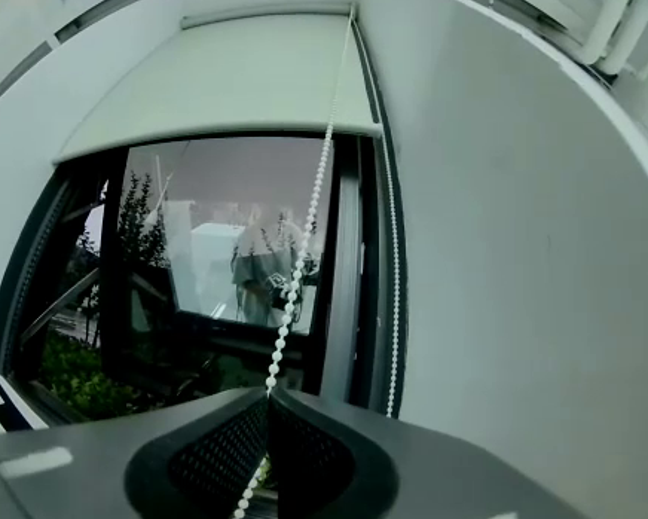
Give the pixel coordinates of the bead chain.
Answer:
(302,253)

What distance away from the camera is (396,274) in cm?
25.6

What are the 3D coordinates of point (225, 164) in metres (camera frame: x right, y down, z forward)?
(-0.240, -0.248, 0.516)

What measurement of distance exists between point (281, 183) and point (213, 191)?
17.6 cm

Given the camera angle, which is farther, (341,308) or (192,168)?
(192,168)

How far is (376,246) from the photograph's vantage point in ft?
0.918

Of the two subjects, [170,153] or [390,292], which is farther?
[170,153]

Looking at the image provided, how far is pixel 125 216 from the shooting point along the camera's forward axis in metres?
0.487

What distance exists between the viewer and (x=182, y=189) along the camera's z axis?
0.508 metres

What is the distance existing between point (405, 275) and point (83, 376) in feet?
3.516

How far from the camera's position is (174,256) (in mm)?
515

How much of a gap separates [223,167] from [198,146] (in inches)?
3.99

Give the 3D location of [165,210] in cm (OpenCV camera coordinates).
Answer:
(-41.6, -14.4, 50.5)

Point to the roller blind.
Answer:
(228, 88)

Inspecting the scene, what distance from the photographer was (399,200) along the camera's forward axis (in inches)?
11.81

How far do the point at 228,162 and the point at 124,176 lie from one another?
0.339 metres

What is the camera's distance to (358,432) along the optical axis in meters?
0.061

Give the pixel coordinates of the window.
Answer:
[196, 296]

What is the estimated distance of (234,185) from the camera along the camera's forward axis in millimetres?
520

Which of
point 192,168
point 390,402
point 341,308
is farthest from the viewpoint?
point 192,168
